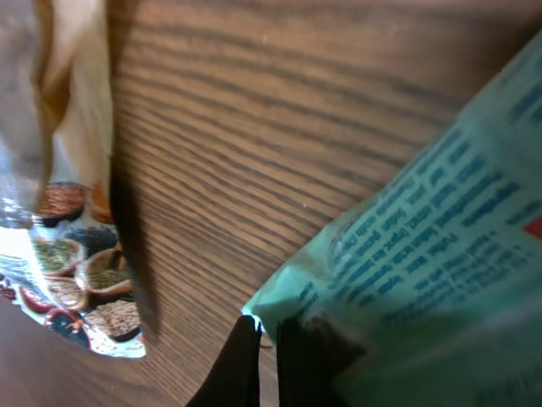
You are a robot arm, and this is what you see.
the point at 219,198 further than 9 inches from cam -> No
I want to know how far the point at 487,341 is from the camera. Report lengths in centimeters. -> 6.9 centimeters
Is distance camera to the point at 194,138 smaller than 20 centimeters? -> Yes
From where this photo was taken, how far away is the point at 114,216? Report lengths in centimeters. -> 15.6 centimeters
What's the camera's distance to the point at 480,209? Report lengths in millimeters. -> 62 millimeters
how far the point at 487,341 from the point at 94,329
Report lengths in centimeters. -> 13.2 centimeters
